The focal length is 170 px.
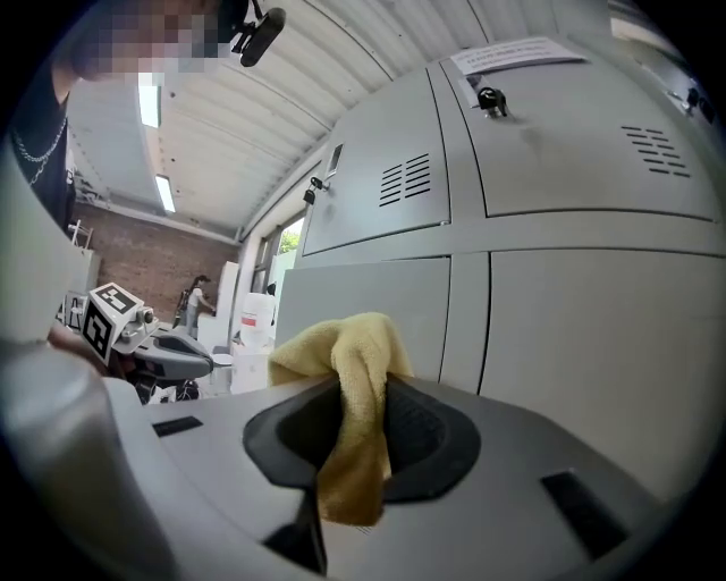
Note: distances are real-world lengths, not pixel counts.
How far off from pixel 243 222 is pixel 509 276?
4.654 meters

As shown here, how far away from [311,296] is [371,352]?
16.7 cm

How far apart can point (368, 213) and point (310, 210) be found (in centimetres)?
18.8

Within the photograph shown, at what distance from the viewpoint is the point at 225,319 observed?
2867 mm

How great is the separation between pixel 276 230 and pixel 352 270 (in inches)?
128.80

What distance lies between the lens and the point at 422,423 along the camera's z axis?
0.209 ft

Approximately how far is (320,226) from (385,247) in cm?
16.3

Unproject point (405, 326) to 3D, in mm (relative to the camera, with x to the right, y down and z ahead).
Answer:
(36, 33, 146)

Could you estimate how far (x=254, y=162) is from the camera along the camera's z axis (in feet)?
5.425

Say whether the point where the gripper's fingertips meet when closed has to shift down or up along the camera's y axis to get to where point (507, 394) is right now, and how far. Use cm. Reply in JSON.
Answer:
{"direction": "down", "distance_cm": 1.9}

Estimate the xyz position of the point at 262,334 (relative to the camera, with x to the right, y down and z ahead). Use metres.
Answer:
(-0.896, 0.404, 1.356)

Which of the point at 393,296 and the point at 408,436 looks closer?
the point at 408,436

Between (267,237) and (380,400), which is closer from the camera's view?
(380,400)

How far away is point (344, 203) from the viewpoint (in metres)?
0.255

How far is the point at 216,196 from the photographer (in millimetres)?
2281

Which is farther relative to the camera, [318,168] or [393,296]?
[318,168]

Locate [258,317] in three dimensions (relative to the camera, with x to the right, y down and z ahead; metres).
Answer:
(-0.910, 0.246, 1.321)

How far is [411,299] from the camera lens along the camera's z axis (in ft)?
0.485

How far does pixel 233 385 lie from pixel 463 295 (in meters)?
1.912

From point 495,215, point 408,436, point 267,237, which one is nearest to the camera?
point 408,436

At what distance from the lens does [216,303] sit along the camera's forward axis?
3.495m

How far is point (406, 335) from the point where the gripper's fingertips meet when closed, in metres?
0.059

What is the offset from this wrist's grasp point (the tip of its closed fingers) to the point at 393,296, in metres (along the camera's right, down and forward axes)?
(0.034, -0.045, 0.053)

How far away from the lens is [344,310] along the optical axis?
0.197 m

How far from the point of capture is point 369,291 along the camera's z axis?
18.0 cm

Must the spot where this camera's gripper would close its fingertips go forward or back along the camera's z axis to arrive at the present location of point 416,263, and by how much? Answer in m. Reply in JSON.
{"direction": "forward", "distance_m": 0.044}

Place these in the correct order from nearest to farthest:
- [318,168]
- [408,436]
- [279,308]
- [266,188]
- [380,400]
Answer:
[408,436]
[380,400]
[279,308]
[318,168]
[266,188]
